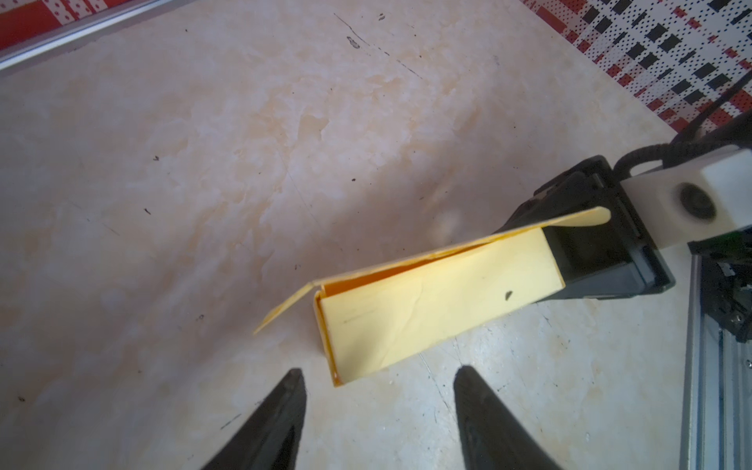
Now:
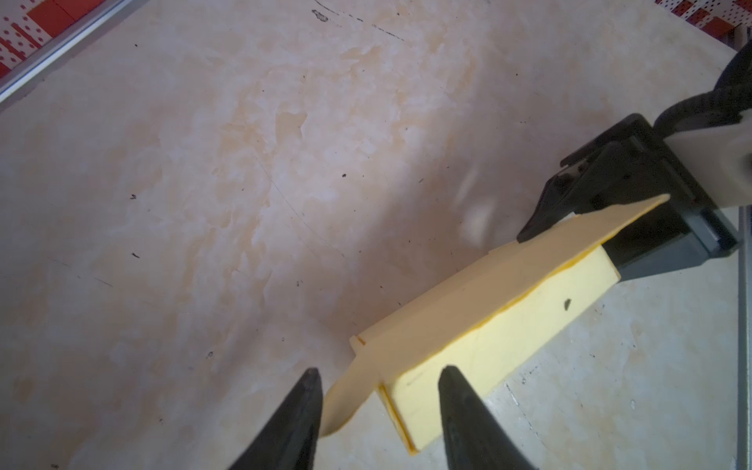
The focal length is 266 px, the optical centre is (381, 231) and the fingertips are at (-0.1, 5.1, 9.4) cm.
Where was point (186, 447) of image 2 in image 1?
[160, 404]
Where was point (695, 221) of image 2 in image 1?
[637, 254]
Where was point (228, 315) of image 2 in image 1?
[225, 284]
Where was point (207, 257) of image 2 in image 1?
[215, 227]
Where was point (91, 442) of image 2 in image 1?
[64, 382]
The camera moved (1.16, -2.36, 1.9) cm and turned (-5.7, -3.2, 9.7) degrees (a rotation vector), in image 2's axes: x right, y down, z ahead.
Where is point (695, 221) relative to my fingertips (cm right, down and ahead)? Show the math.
Same point in image 1: (637, 254)
Lens distortion: small, but non-square pixels can throw off triangulation
Depth: about 16.3 cm
Right of the camera = (x - centre x) * depth / focal length = (695 - 381) * 16.3 / 266 = 19.2 cm
Down from the camera = (y - centre y) * depth / focal length = (221 - 231) * 16.3 / 266 = -0.6 cm
From the fingertips = (right, down, depth) - fingertips = (19.2, -0.6, 16.3) - (-0.1, 5.1, 9.4) = (19.3, -5.7, 6.9) cm
Between the fingers? no
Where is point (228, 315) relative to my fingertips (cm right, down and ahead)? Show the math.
Same point in image 1: (225, 284)
Lens distortion: small
Corrected for the turn = (225, 284) rotated by (5.7, 3.2, -9.7) degrees = (255, 279)
Disparity in y = 279 - 315 = -36 px
Pixels from centre = 279 - 231 = 48 px
Depth = (focal length * move down - pixels from centre * move ahead) / disparity = (266 * (-2.36) - 48 * 1.9) / (-36) = (-627.76 - 91.2) / (-36) = -718.96 / (-36) = 20.0 cm
Right of the camera: about -11.5 cm
Down from the camera: about 5.9 cm
From the fingertips = (right, down, depth) - fingertips = (-11.5, 5.9, 20.0) - (-0.1, 5.1, 9.4) = (-11.4, 0.8, 10.6) cm
Between the fingers? no
